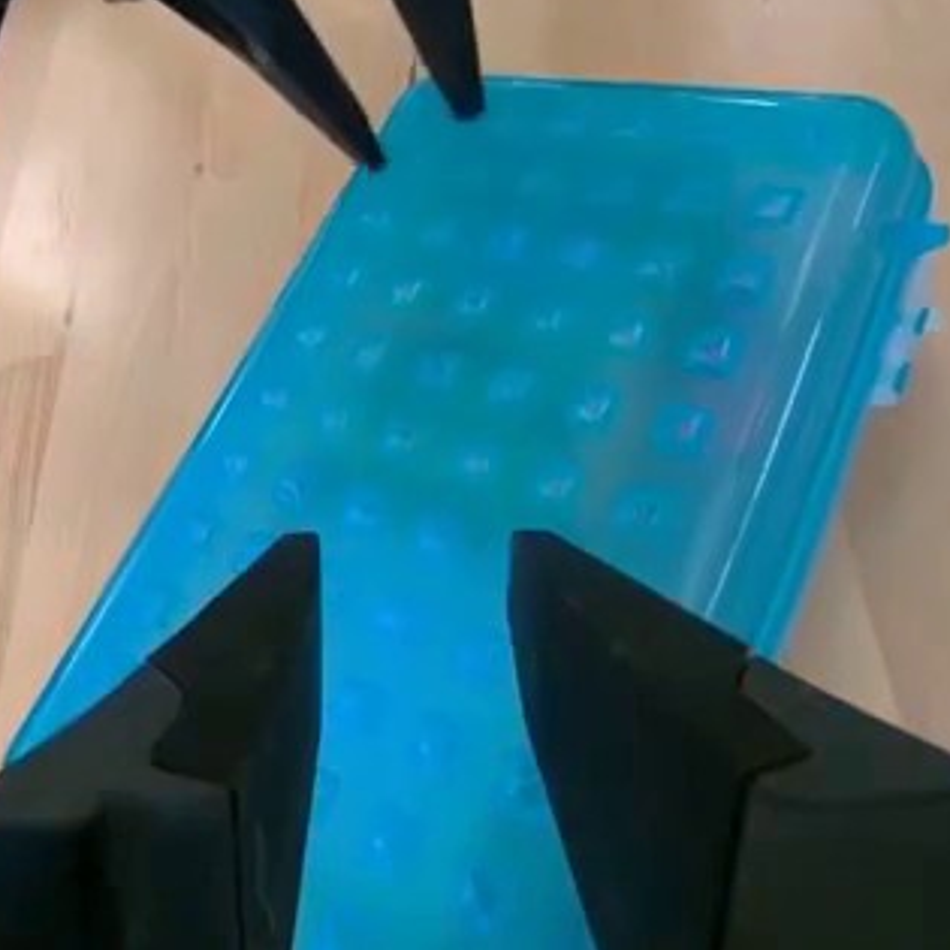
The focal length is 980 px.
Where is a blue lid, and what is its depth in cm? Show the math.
Pixel: (574, 345)
Edges: (259, 332), (780, 642)
Size in pixels = sqrt((780 - 259)^2 + (642 - 332)^2) = 606 px
True size: about 12.2 cm
Depth = focal length * true size / size in pixels = 980 * 12.2 / 606 = 19.7 cm
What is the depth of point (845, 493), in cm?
21.7
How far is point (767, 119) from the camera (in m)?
0.197
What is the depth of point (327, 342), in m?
0.211
